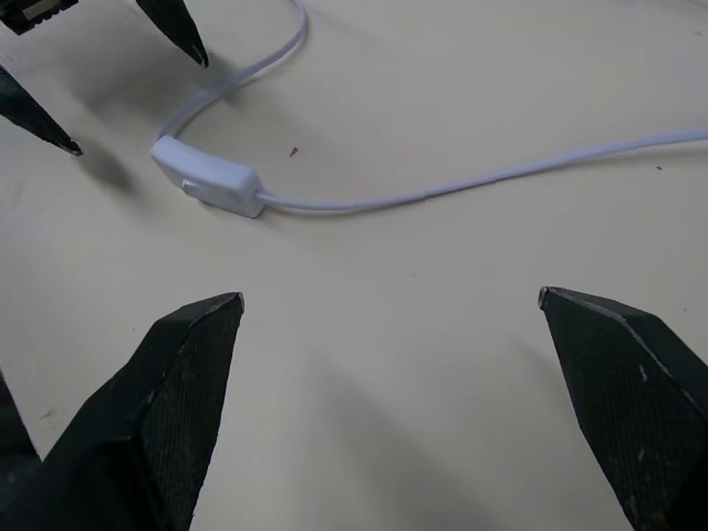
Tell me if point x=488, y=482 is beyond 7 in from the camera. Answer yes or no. No
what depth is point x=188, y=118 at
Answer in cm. 25.0 cm
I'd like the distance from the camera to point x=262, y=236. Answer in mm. 202 mm
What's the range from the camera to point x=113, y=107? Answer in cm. 26.0 cm
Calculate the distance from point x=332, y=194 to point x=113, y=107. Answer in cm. 15.7 cm
